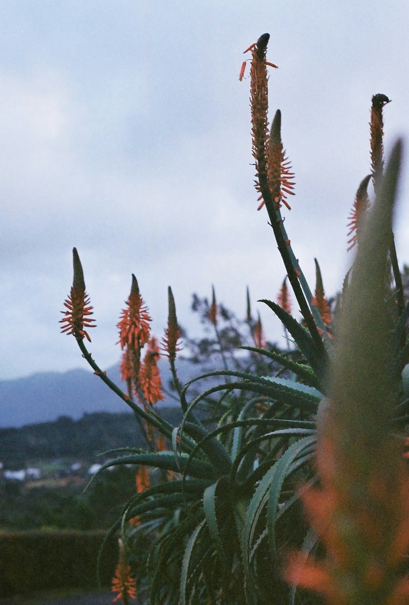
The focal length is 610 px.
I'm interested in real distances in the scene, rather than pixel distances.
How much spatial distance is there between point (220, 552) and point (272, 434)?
45 centimetres

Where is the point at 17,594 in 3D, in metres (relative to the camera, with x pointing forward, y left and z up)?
(8.41, 2.58, -4.04)

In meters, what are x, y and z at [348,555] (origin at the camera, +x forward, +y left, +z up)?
(0.23, -0.05, -0.09)

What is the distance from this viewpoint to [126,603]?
2355mm

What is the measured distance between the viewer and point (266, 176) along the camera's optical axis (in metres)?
1.13

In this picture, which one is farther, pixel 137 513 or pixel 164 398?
pixel 164 398

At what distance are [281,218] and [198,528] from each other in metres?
1.09

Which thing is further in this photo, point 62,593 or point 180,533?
point 62,593

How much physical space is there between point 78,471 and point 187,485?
11.1 m

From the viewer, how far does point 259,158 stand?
108 centimetres

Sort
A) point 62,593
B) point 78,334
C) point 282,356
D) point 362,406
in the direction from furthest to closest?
point 62,593, point 78,334, point 282,356, point 362,406

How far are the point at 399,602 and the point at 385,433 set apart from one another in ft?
0.22

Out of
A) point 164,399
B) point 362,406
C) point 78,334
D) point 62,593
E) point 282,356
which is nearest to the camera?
point 362,406

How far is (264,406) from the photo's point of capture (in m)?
3.55

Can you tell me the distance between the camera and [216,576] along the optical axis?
2.02 m

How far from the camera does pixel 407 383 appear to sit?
1.51m

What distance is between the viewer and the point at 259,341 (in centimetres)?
379

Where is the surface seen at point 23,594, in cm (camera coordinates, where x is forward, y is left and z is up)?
(844, 251, -405)

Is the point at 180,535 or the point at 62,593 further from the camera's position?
the point at 62,593

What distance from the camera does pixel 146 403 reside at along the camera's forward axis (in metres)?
2.46

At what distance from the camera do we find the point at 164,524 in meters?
3.67

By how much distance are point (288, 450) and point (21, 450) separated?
13735 mm

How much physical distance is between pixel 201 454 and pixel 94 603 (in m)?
6.45
